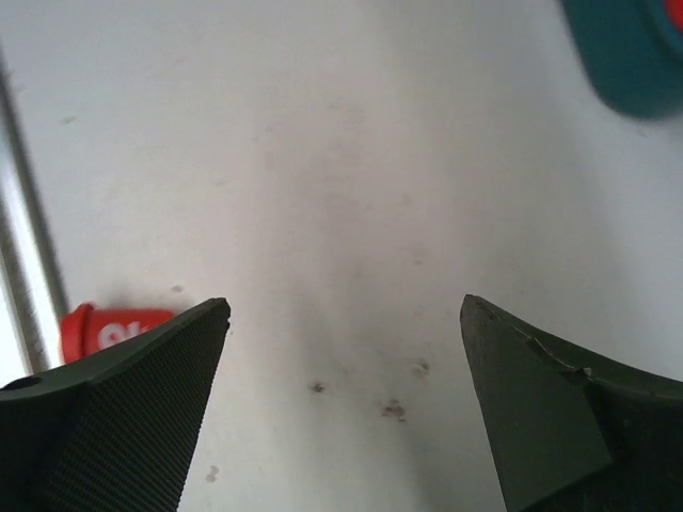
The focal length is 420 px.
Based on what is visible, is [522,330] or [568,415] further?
[522,330]

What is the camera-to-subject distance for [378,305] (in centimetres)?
21.5

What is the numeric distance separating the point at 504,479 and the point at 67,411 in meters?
0.10

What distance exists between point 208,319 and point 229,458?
0.10m

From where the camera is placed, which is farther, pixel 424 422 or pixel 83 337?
pixel 424 422

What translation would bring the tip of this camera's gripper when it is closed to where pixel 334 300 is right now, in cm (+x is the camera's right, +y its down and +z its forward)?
(0.0, 0.3, 6.4)

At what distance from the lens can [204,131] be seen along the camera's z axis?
216 millimetres

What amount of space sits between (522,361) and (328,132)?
0.534ft

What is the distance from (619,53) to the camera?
0.21 m

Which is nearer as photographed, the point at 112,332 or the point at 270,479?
the point at 112,332

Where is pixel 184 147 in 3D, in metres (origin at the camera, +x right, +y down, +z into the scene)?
(-0.082, -0.057, 0.214)

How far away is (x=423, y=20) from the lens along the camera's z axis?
0.24 meters

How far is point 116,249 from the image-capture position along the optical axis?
20.5 centimetres

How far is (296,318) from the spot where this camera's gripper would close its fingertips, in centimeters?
6.5

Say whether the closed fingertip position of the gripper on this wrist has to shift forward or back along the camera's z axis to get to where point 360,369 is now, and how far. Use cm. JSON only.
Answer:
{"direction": "forward", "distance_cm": 6.2}

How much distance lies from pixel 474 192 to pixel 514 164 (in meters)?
0.03

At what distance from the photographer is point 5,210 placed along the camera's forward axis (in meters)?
0.20

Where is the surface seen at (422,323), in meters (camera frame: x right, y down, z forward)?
(0.040, 0.034, 0.217)

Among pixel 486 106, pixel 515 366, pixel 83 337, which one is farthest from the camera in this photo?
pixel 486 106

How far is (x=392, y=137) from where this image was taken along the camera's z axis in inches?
8.90

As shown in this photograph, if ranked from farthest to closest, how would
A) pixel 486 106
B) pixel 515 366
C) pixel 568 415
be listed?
pixel 486 106 → pixel 515 366 → pixel 568 415

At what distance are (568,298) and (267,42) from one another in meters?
0.21

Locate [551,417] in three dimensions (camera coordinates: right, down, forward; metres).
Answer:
(0.042, 0.032, 0.084)

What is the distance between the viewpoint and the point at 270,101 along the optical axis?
221 mm

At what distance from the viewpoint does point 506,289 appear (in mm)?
223

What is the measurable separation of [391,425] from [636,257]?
0.546 feet

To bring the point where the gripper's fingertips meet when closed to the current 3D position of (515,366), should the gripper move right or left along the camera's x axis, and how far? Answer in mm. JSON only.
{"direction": "right", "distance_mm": 47}
